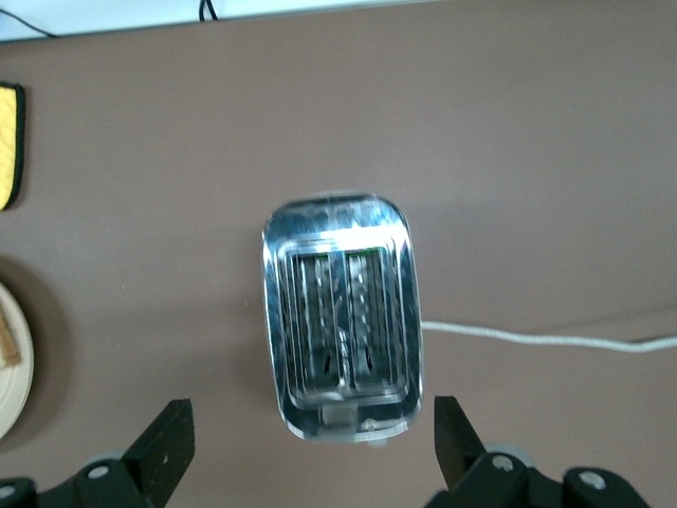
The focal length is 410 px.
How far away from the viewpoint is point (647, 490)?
1.922ft

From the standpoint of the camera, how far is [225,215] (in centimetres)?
58.7

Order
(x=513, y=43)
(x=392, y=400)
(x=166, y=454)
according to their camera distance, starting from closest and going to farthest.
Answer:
(x=166, y=454)
(x=392, y=400)
(x=513, y=43)

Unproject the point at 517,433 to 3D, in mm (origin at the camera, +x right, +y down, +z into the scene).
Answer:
(255, 257, 587)

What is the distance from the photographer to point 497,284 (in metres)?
0.582

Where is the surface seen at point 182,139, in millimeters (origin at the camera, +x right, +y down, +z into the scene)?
(-228, -167, 586)

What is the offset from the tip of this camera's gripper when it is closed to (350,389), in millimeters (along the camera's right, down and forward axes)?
(20, 75, 246)

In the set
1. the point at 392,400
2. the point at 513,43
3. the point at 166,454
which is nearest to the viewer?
the point at 166,454

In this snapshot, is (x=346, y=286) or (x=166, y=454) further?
(x=346, y=286)

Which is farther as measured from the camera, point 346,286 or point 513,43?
point 513,43

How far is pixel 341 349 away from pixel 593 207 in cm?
42.7

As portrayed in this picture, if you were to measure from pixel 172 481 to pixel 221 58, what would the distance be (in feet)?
1.920

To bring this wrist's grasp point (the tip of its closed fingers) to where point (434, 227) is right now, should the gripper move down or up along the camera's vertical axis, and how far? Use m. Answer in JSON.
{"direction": "up", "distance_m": 0.100}

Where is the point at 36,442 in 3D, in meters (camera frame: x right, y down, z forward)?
(-0.450, 0.277, 0.600)

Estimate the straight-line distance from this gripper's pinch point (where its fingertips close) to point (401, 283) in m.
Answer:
0.257

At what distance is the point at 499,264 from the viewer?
58.1cm

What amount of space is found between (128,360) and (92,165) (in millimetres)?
288

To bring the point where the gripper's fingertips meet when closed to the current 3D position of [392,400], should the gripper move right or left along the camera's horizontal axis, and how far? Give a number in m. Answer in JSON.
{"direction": "right", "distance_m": 0.062}

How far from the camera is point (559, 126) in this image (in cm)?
57.6

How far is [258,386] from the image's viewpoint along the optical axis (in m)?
0.592

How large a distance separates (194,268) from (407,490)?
448mm

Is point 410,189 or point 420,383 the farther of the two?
point 410,189

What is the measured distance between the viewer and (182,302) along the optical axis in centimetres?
59.1

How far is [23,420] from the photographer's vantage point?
0.599 metres

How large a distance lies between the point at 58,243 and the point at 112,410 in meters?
0.256

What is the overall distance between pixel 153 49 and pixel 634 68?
0.684 metres

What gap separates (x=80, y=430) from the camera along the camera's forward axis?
1.962 ft
